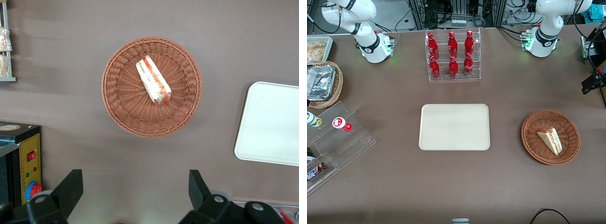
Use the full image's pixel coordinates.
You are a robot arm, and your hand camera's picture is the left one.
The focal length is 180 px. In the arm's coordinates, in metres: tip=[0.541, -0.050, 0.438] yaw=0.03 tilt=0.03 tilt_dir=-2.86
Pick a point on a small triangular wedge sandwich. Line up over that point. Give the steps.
Small triangular wedge sandwich: at (153, 80)
Going straight down, the gripper lands at: (149, 107)
Gap right in the picture: about 0.014 m
Gap up in the picture: about 0.086 m
Picture right, in the arm's axes = (cos(yaw), sin(yaw)) = (cos(0.03), sin(0.03)) = (1.000, 0.030)
Picture up, in the arm's axes = (-sin(yaw), cos(yaw)) = (-0.030, 1.000)
Move = gap right * picture right + gap up * picture up = 0.014 * (1.000, 0.030) + 0.086 * (-0.030, 1.000) = (0.011, 0.086) m
New position = tip + move = (0.541, -0.050) + (0.011, 0.086) = (0.552, 0.036) m
Length of the move = sqrt(0.011^2 + 0.086^2) = 0.087 m
Lined up to begin with (within 0.02 m)? 0.087 >= 0.02, so no
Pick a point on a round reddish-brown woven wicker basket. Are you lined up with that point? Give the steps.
Round reddish-brown woven wicker basket: at (121, 102)
Going straight down, the gripper lands at: (149, 107)
Gap right in the picture: about -0.090 m
Gap up in the picture: about 0.017 m
Picture right, in the arm's axes = (cos(yaw), sin(yaw)) = (cos(0.03), sin(0.03)) = (1.000, 0.030)
Picture up, in the arm's axes = (-sin(yaw), cos(yaw)) = (-0.030, 1.000)
Move = gap right * picture right + gap up * picture up = -0.090 * (1.000, 0.030) + 0.017 * (-0.030, 1.000) = (-0.091, 0.014) m
New position = tip + move = (0.541, -0.050) + (-0.091, 0.014) = (0.450, -0.036) m
Length of the move = sqrt((-0.091)^2 + 0.014^2) = 0.092 m
Lined up (within 0.02 m)? 0.092 >= 0.02, so no
